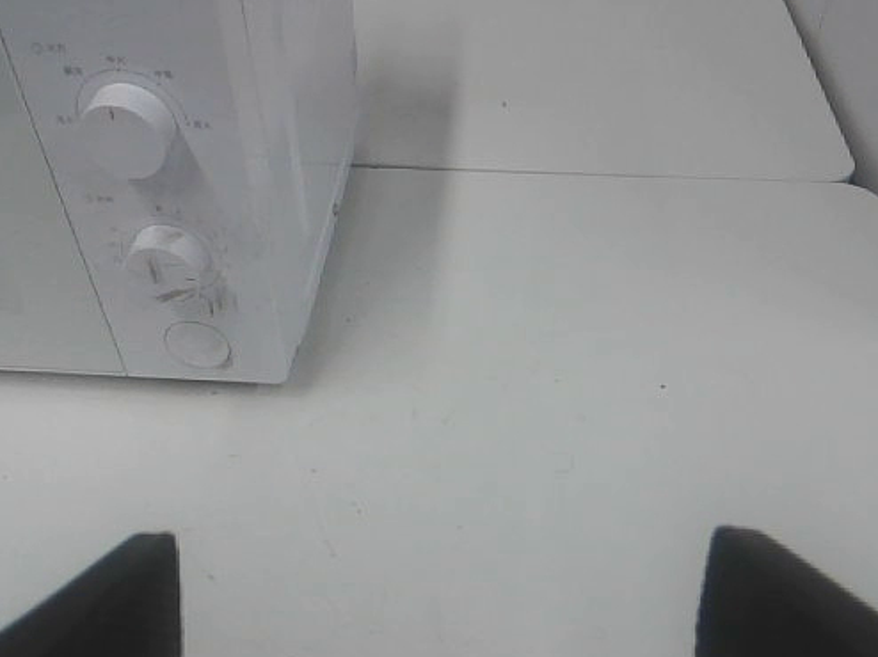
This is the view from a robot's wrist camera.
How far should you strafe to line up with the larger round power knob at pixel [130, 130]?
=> 12.3cm left or so.
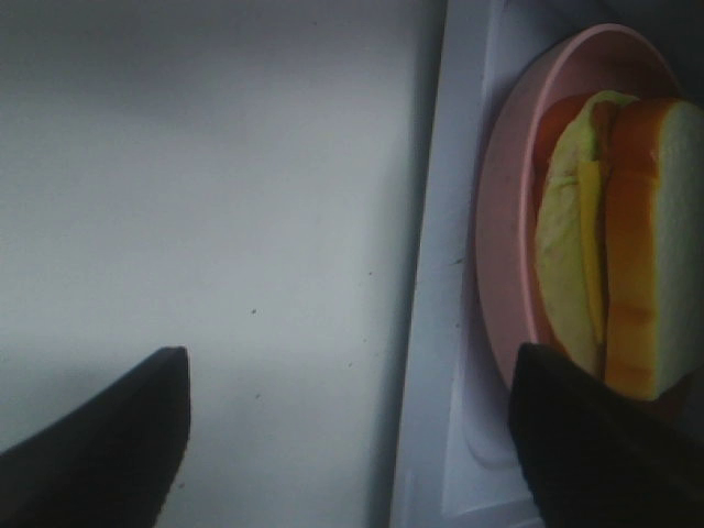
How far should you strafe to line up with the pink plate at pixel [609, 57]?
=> 13.7cm right or so.
